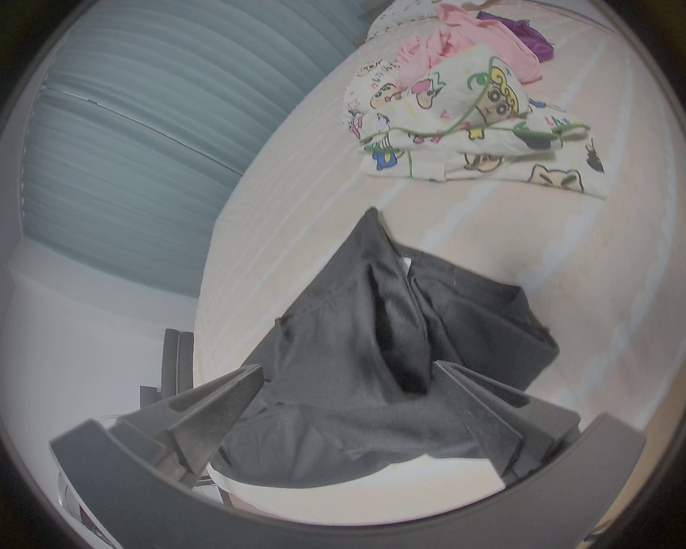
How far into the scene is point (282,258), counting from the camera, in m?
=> 0.299 meters
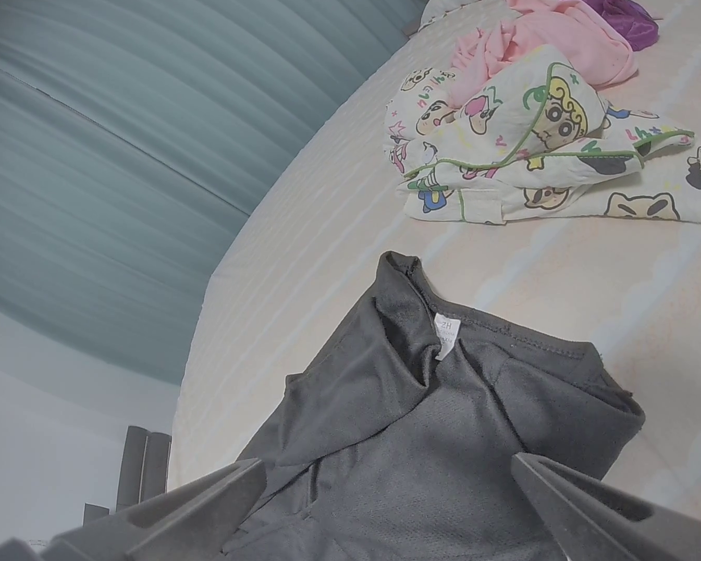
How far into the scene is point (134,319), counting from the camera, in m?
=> 1.712 meters
